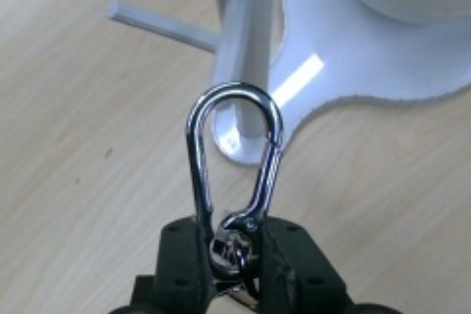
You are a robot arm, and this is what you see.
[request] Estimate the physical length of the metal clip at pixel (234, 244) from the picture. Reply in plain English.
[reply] It comes to about 5.1 cm.
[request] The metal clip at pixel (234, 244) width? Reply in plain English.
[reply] Best guess: 2.2 cm.
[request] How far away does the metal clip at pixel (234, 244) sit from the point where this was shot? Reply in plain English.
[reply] The camera is 11.6 cm from the metal clip at pixel (234, 244).
